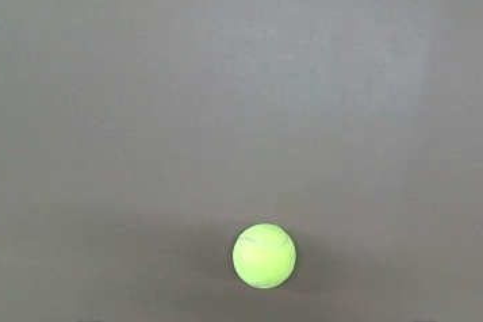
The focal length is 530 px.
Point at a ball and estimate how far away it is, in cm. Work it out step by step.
Pixel: (264, 256)
Edge pixels: (264, 223), (264, 288)
Size in the image = 288 - 223 = 65 px
Physical size ≈ 6.6 cm
Distance from the camera = focal length × physical size / size in the image = 530 × 6.6 / 65 = 53.8 cm
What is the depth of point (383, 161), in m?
0.569
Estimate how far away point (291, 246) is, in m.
0.551
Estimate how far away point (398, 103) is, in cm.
56.5
